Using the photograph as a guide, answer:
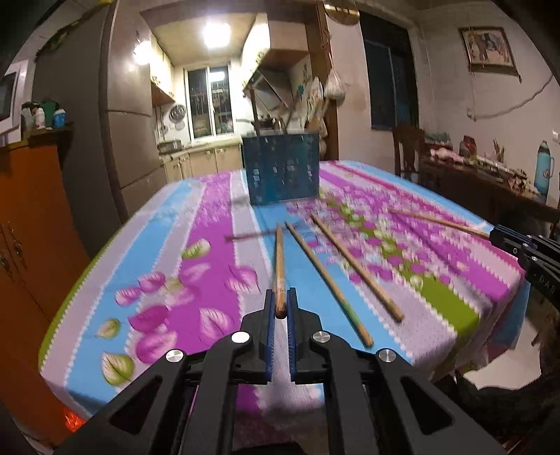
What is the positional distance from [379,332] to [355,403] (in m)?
0.127

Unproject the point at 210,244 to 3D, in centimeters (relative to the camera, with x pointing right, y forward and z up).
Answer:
(-10.1, 30.4, -0.9)

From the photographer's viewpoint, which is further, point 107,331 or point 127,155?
point 127,155

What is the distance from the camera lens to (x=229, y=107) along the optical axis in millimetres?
3125

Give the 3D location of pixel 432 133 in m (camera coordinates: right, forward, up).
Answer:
(1.588, 1.618, 1.088)

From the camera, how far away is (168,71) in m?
2.048

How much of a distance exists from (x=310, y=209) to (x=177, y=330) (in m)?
0.299

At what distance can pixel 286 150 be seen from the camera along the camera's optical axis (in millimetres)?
377

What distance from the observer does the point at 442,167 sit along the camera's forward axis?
0.864m

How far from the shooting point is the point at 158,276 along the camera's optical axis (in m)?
0.240

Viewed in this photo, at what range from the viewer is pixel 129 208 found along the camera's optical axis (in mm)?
764

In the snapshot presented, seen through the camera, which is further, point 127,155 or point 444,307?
point 127,155

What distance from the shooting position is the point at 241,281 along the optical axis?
0.228 metres

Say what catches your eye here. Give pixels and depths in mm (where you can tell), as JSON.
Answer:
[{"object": "wooden chopstick", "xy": [279, 266]}, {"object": "orange cabinet", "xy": [32, 224]}, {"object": "blue utensil holder", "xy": [282, 168], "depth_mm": 394}, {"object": "fridge", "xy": [133, 123], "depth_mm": 770}]

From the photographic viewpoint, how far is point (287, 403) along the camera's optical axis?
0.111 metres

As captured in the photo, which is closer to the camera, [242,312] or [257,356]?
[257,356]

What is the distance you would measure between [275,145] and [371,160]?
1.656 m

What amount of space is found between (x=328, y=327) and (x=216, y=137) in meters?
3.679
